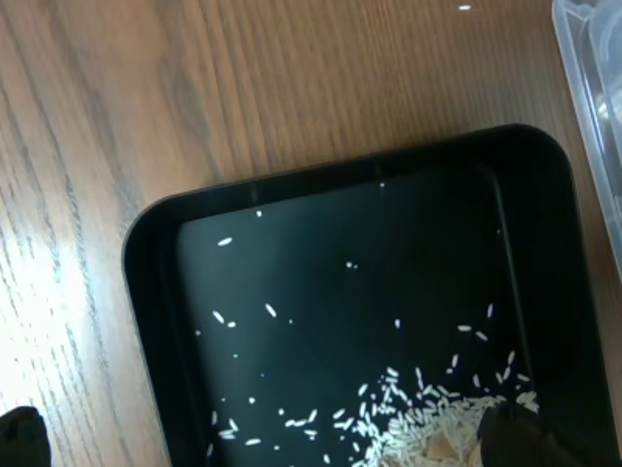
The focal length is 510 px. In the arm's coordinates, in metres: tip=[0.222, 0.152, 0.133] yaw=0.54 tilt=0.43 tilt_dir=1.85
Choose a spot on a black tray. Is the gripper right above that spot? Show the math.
Black tray: pixel (450, 215)
Going straight down, the gripper lands at: (224, 312)
Error right in the image ~ 0.108 m
Error up in the image ~ 0.046 m
Image right, in the arm's axes = (cos(yaw), sin(yaw)) = (cos(0.54), sin(0.54)) = (0.858, 0.514)
Image up, in the arm's axes = (-sin(yaw), cos(yaw)) = (-0.514, 0.858)
Move = error right * image right + error up * image up = 0.108 * (0.858, 0.514) + 0.046 * (-0.514, 0.858) = (0.069, 0.095) m
New position = tip + move = (0.222, 0.152) + (0.069, 0.095) = (0.291, 0.247) m
Distance to move = sqrt(0.069**2 + 0.095**2) = 0.117 m
Lined up (within 0.02 m)? 0.117 >= 0.02, so no
